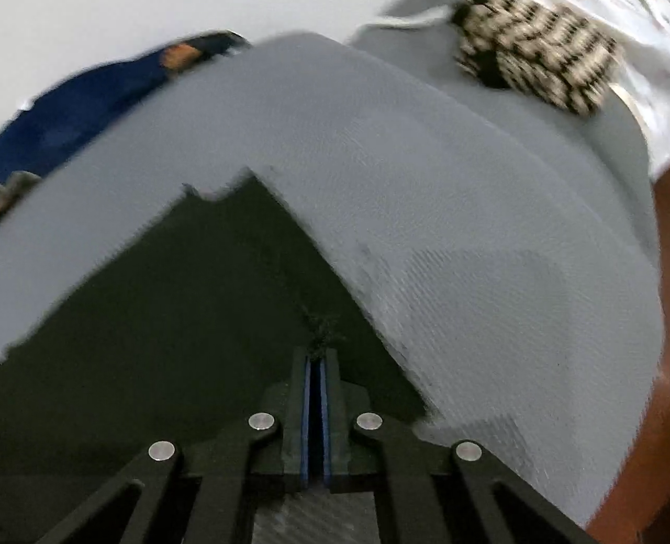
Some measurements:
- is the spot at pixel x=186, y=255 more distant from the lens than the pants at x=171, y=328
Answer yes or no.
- yes
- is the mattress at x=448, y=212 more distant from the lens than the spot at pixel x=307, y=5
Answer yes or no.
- no
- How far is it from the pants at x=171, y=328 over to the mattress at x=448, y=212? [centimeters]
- 17.0 centimeters
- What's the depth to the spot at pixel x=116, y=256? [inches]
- 7.8 inches
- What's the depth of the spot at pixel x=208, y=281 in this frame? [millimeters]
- 171 millimeters
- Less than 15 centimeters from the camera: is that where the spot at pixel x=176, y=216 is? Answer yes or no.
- no
